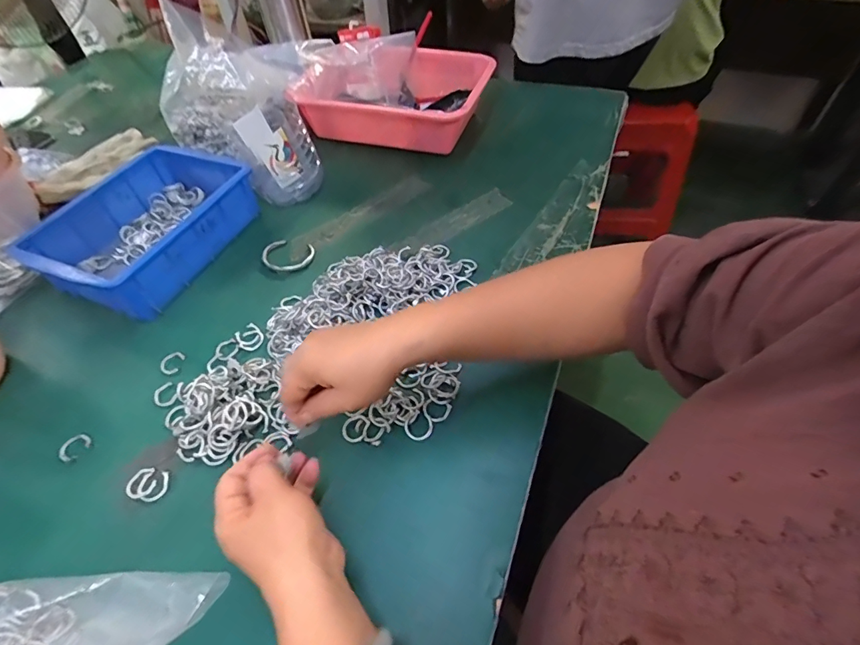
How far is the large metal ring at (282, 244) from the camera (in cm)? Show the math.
Edge pixels: (262, 251), (313, 259)
True size: about 6.7 cm
Size in pixels = sqrt((313 - 262)^2 + (259 - 251)^2) = 52 px
Focal length: about 440 px
Depth = focal length * true size / size in pixels = 440 * 6.7 / 52 = 56.7 cm
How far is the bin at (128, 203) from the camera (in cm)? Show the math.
Edge pixels: (64, 291), (242, 164)
True size: about 28.6 cm
Size in pixels = sqrt((242 - 64)^2 + (291 - 164)^2) = 219 px
Depth = focal length * true size / size in pixels = 440 * 28.6 / 219 = 57.5 cm
